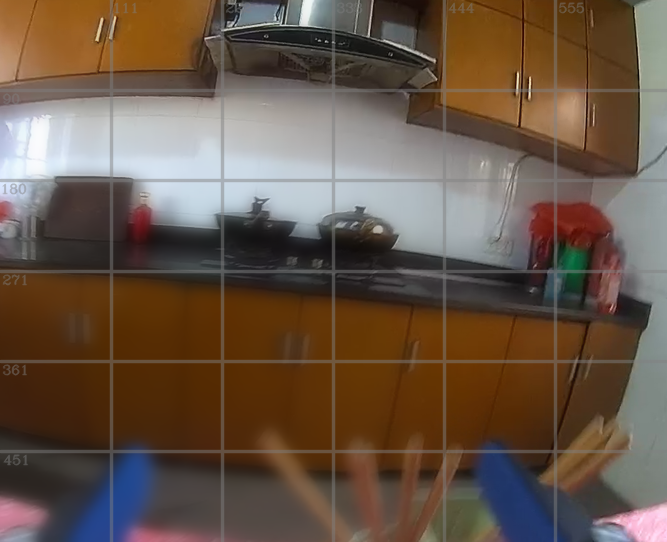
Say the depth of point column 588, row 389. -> around 166 centimeters
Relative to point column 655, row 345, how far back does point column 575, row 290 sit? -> around 36 centimeters
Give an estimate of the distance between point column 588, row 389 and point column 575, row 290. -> around 51 centimeters
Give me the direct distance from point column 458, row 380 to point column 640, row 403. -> around 97 centimeters
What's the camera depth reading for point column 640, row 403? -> around 159 centimeters
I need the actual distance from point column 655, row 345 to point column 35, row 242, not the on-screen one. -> around 280 centimeters
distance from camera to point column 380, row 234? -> around 165 centimeters
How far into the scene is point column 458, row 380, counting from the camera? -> around 156 centimeters
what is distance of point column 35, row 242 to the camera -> around 161 centimeters
